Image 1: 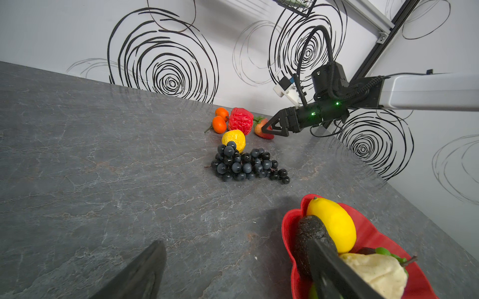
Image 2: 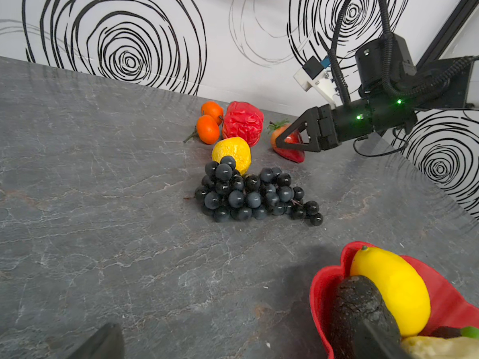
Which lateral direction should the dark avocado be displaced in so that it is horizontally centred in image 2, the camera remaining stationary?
left
